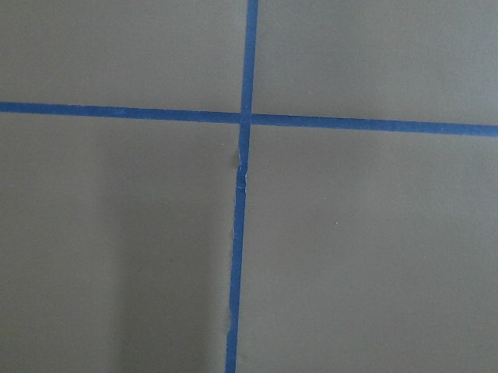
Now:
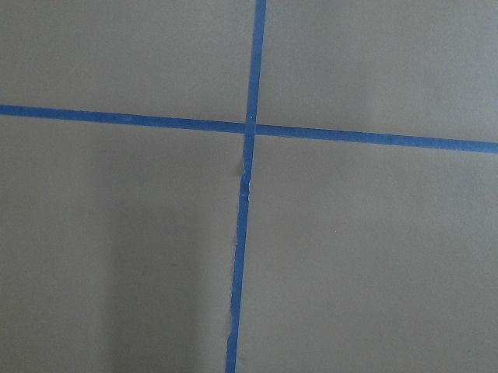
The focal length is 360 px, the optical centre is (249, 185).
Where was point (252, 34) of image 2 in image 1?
[245, 20]
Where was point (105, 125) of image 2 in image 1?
[98, 119]
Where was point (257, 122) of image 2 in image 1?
[252, 111]
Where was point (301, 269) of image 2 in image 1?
[301, 262]
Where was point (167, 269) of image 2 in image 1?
[164, 264]
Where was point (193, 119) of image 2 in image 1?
[186, 110]
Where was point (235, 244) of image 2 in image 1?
[232, 238]
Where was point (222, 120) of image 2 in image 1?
[217, 110]
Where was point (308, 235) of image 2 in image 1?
[308, 228]
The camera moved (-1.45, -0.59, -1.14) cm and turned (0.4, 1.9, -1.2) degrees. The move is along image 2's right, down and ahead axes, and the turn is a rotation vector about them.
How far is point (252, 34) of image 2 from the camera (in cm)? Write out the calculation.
In image 1: (245, 20)
Lens distortion: small
Corrected for the turn = (245, 20) rotated by (-0.4, -1.9, 1.2) degrees = (237, 23)
Disparity in x = 237 - 252 = -15 px
Pixels from centre = 237 - 249 = -12 px
Depth = (focal length * move right - pixels from centre * move ahead) / disparity = (360 * (-1.45) - (-12) * (-1.14)) / (-15) = (-522 - 13.68) / (-15) = -535.68 / (-15) = 35.7 cm
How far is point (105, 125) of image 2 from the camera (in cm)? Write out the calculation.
In image 1: (98, 119)
Lens distortion: small
Corrected for the turn = (98, 119) rotated by (-0.4, -1.9, 1.2) degrees = (85, 117)
Disparity in x = 85 - 105 = -20 px
Pixels from centre = 85 - 249 = -164 px
Depth = (focal length * move right - pixels from centre * move ahead) / disparity = (360 * (-1.45) - (-164) * (-1.14)) / (-20) = (-522 - 186.96) / (-20) = -708.96 / (-20) = 35.4 cm
